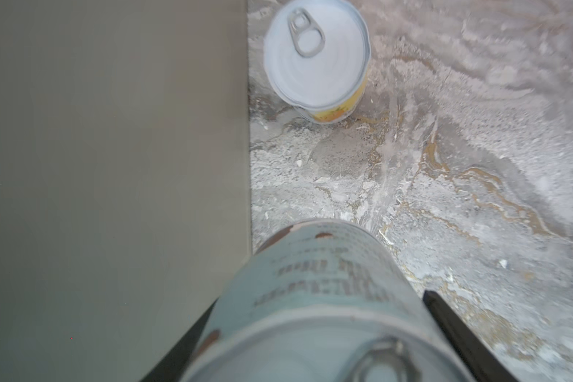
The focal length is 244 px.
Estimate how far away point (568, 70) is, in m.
0.202
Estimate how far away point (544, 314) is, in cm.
20.9
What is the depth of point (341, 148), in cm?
23.0
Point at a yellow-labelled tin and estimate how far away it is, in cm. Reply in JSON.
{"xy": [316, 56], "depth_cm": 17.2}
